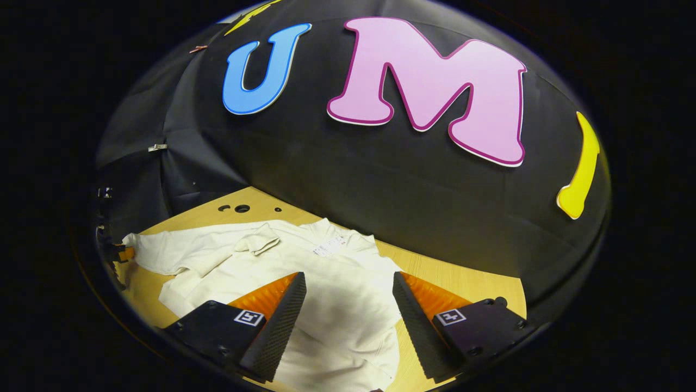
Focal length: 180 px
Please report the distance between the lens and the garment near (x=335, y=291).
The depth is 289 mm.

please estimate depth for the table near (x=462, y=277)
It's 350 mm away.

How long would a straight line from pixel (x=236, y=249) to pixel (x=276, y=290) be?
I get 302 mm.

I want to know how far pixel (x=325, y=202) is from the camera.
Estimated at 467 mm.

